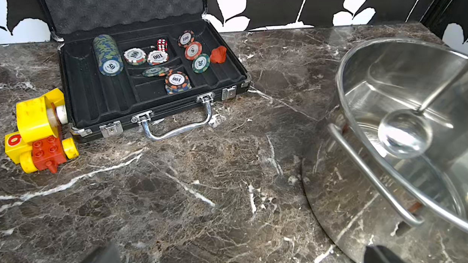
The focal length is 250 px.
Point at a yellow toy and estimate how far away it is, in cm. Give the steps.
Location: (36, 148)
Opposite edges: (28, 100), (46, 168)
Span in pixels = √((46 − 28)² + (168 − 100)²) = 70 px
Actual span ≈ 8.5 cm
Distance from the camera = focal length × actual span / span in pixels = 250 × 8.5 / 70 = 30.4 cm
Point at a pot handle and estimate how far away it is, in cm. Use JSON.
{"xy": [414, 220], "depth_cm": 21.2}
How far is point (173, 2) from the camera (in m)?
0.523
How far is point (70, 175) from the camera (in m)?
0.344
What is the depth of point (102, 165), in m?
0.360
